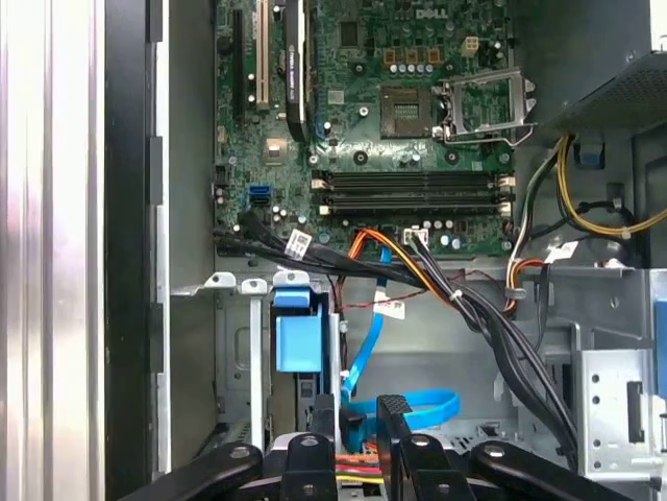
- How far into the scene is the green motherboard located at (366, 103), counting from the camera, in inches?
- about 13.5in
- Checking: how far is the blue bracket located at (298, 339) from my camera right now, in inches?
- about 7.8in
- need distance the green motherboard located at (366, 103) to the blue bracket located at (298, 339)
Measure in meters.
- about 0.225m
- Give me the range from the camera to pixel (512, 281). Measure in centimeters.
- about 31.5cm
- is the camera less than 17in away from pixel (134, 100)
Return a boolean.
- true
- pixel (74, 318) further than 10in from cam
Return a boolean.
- true
